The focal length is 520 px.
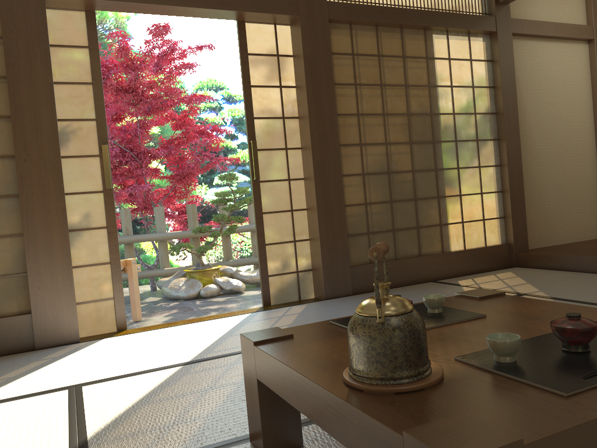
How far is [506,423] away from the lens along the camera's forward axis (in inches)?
33.9

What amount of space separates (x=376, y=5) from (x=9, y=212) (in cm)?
320

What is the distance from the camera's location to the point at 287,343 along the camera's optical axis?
4.93ft

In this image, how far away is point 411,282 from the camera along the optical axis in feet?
14.7

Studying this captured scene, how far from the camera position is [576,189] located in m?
5.38

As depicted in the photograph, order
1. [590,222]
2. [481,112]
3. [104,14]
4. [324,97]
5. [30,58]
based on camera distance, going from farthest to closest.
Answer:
[104,14]
[590,222]
[481,112]
[324,97]
[30,58]

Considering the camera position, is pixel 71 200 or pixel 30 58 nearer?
pixel 30 58

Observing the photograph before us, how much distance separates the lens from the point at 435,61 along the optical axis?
184 inches

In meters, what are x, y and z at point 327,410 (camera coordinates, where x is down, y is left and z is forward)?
(0.40, -0.06, 1.10)

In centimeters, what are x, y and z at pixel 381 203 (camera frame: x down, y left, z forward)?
(-18, -71, 441)

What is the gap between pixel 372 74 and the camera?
4391mm

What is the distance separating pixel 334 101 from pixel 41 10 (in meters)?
2.13

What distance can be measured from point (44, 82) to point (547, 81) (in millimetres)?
4595

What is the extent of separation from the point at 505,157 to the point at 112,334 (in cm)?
377

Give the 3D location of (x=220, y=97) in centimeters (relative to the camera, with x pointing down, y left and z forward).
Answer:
(-250, 156, 1026)

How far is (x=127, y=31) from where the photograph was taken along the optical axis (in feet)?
31.6

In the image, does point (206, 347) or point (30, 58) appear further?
point (30, 58)

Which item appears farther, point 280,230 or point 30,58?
point 280,230

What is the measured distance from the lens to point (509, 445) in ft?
2.53

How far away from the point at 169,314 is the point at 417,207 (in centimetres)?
240

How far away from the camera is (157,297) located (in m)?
5.78

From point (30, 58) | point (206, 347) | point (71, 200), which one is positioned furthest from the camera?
point (71, 200)

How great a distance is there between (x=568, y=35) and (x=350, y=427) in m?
5.51
